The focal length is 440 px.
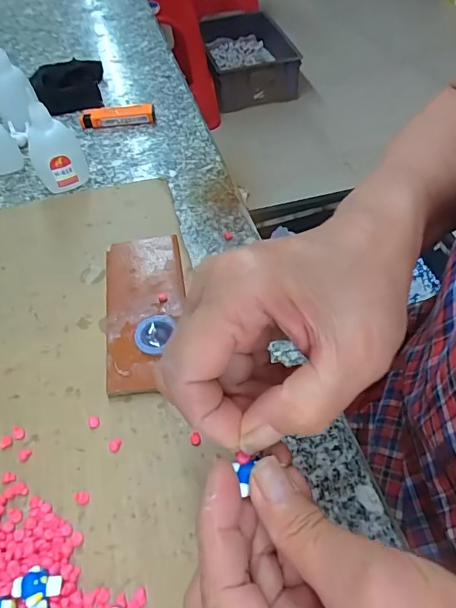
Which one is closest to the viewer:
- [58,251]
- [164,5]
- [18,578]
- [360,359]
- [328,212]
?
[360,359]

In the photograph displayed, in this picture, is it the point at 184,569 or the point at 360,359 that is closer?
the point at 360,359

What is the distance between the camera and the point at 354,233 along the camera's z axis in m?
0.175

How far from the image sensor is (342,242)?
0.170 metres

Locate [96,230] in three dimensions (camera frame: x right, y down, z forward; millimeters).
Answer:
(-113, -64, 383)

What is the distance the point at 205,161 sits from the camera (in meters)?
0.440

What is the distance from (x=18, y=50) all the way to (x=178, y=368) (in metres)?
0.656

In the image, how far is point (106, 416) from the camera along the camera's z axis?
0.280m

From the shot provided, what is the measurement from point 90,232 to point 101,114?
17.9cm

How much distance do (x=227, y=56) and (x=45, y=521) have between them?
7.189 feet

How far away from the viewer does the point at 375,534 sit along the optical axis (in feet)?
0.772

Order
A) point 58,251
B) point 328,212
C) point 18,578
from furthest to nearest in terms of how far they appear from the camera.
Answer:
point 328,212 → point 58,251 → point 18,578

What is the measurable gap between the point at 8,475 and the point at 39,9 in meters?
0.739

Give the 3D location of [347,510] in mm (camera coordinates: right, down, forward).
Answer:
(65, 113, 243)

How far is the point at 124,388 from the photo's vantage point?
0.285 metres

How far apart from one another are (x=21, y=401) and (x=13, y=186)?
0.244 meters

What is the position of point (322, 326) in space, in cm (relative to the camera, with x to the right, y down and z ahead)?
(3.4, 0.8, 15.9)

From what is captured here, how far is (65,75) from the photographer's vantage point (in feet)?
1.713

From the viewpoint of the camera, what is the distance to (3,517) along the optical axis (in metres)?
0.243

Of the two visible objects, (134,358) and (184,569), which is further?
(134,358)

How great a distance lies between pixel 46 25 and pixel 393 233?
2.287 ft

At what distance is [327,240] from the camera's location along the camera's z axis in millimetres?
169
